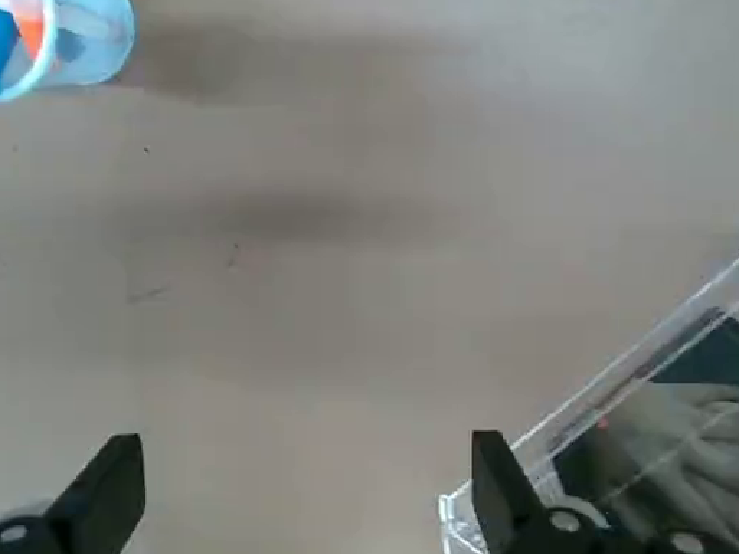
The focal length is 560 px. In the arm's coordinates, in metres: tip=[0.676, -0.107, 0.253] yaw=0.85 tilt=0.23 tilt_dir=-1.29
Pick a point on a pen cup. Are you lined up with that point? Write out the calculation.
Pen cup: at (10, 23)
Where the gripper would land: (377, 209)
Gap right in the image ≈ -0.203 m
Gap up in the image ≈ 0.122 m
Image right, in the arm's axes = (cos(yaw), sin(yaw)) = (cos(0.85), sin(0.85)) = (0.660, 0.751)
Image up, in the arm's axes = (-sin(yaw), cos(yaw)) = (-0.751, 0.660)
Move = gap right · image right + gap up · image up = -0.203 · (0.660, 0.751) + 0.122 · (-0.751, 0.660) = (-0.226, -0.072) m
Goal = tip + move = (0.676, -0.107) + (-0.226, -0.072) = (0.450, -0.179) m
Distance to move = √((-0.226)² + (-0.072)²) = 0.237 m
Lined up (within 0.02 m)? 0.237 ≥ 0.02, so no
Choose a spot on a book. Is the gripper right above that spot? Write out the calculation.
Book: at (696, 439)
Where the gripper would land: (377, 209)
Gap right in the image ≈ 0.201 m
Gap up in the image ≈ -0.123 m
Image right, in the arm's axes = (cos(yaw), sin(yaw)) = (cos(0.85), sin(0.85)) = (0.660, 0.751)
Image up, in the arm's axes = (-sin(yaw), cos(yaw)) = (-0.751, 0.660)
Move = gap right · image right + gap up · image up = 0.201 · (0.660, 0.751) + (-0.123) · (-0.751, 0.660) = (0.225, 0.070) m
Goal = tip + move = (0.676, -0.107) + (0.225, 0.070) = (0.901, -0.037) m
Distance to move = √(0.225² + 0.070²) = 0.236 m
Lined up (within 0.02 m)? 0.236 ≥ 0.02, so no
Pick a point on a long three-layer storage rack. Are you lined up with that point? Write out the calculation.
Long three-layer storage rack: at (631, 383)
Where the gripper would land: (377, 209)
Gap right in the image ≈ 0.186 m
Gap up in the image ≈ -0.125 m
Image right, in the arm's axes = (cos(yaw), sin(yaw)) = (cos(0.85), sin(0.85)) = (0.660, 0.751)
Image up, in the arm's axes = (-sin(yaw), cos(yaw)) = (-0.751, 0.660)
Move = gap right · image right + gap up · image up = 0.186 · (0.660, 0.751) + (-0.125) · (-0.751, 0.660) = (0.217, 0.057) m
Goal = tip + move = (0.676, -0.107) + (0.217, 0.057) = (0.893, -0.050) m
Distance to move = √(0.217² + 0.057²) = 0.224 m
Lined up (within 0.02 m)? 0.224 ≥ 0.02, so no
